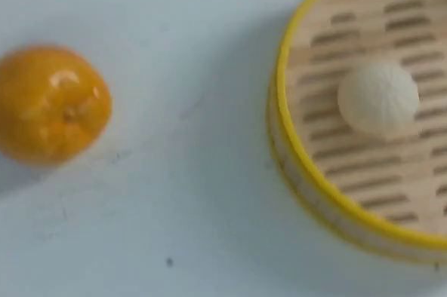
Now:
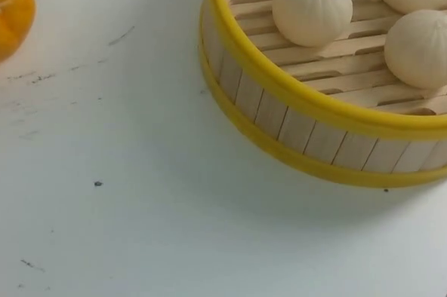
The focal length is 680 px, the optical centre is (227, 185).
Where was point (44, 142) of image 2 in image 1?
[124, 224]
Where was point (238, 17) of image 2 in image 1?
[303, 101]
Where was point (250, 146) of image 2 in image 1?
[312, 223]
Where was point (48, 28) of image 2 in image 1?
[124, 96]
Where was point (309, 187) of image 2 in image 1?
[365, 267]
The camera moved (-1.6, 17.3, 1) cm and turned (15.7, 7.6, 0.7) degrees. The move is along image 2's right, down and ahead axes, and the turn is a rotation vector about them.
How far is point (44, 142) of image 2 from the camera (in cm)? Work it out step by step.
Match in image 1: (124, 224)
Lens distortion: small
With the camera's turn undone = (124, 224) rotated by (-15.7, -7.6, -0.7) degrees = (22, 426)
Shift in y = 426 - 142 = 284 px
Pixels from centre = 426 - 185 = 241 px
Depth = (focal length × move down - pixels from centre × move ahead) / shift = (680 × 17.3 - 241 × 1) / 284 = (11764 - 241) / 284 = 11523 / 284 = 40.6 cm
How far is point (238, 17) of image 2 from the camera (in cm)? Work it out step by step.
Match in image 1: (303, 101)
Lens distortion: small
With the camera's turn undone = (303, 101) rotated by (-15.7, -7.6, -0.7) degrees = (212, 288)
Shift in y = 288 - 17 = 271 px
Pixels from centre = 288 - 185 = 103 px
Depth = (focal length × move down - pixels from centre × move ahead) / shift = (680 × 17.3 - 103 × 1) / 271 = (11764 - 103) / 271 = 11661 / 271 = 43.0 cm
